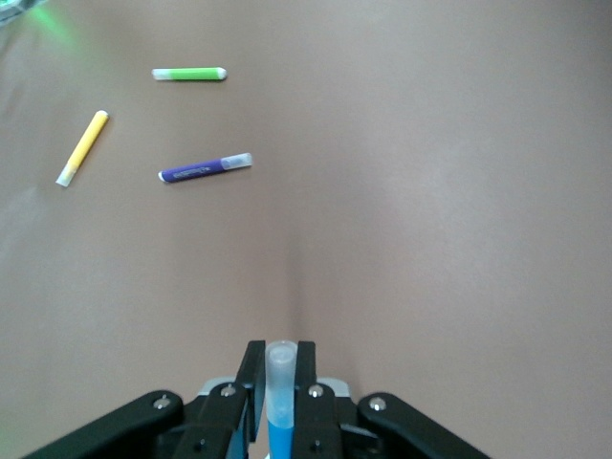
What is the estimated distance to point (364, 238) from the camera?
374mm

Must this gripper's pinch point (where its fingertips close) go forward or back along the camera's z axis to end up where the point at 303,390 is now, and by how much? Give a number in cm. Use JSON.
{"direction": "back", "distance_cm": 4.5}

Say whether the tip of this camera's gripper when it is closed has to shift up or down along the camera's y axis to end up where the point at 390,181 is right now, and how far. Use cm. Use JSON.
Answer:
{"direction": "up", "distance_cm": 11.1}

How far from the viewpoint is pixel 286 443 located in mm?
166

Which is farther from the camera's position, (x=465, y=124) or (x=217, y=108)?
(x=217, y=108)

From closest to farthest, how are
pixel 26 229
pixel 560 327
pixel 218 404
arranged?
pixel 218 404
pixel 560 327
pixel 26 229

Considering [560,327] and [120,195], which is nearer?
[560,327]

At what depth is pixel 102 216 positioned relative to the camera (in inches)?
20.35

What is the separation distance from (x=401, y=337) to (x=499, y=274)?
102 mm

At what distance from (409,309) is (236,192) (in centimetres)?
24.2

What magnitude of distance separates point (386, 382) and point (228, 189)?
281mm

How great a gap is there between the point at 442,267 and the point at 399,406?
0.251 m

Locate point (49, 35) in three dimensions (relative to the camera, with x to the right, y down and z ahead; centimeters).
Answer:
(-52.6, -39.6, 74.5)

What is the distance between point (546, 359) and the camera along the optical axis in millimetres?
289

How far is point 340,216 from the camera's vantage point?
39.1cm

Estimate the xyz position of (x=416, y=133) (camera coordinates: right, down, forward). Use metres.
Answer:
(0.115, -0.104, 0.393)

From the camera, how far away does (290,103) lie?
0.466m

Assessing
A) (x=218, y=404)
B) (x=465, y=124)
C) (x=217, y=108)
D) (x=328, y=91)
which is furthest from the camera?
(x=217, y=108)

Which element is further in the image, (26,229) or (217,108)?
(26,229)

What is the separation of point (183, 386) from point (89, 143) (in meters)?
0.411

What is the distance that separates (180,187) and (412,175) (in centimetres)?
29.3

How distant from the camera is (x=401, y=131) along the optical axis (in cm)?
39.9

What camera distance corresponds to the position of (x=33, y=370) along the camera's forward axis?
18.41 inches

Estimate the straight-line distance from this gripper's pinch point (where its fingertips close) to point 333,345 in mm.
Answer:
195

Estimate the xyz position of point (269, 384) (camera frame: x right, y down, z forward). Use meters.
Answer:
(-0.016, 0.065, 0.155)

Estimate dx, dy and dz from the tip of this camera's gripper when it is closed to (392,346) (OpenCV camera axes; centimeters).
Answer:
(8.6, 4.4, 16.8)

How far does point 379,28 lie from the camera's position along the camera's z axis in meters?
0.457
